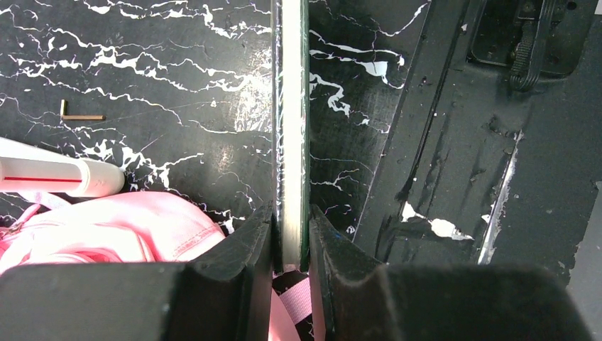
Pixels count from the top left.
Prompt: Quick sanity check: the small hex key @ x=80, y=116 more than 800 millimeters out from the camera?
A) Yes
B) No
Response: B) No

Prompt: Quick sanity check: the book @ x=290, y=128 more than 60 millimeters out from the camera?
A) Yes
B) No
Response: A) Yes

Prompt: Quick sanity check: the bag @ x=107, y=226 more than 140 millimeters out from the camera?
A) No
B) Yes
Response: B) Yes

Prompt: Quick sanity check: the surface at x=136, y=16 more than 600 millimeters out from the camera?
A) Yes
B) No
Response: B) No

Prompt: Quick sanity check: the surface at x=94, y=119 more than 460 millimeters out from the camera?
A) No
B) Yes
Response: A) No

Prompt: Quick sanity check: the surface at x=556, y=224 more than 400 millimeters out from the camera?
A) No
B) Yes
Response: A) No

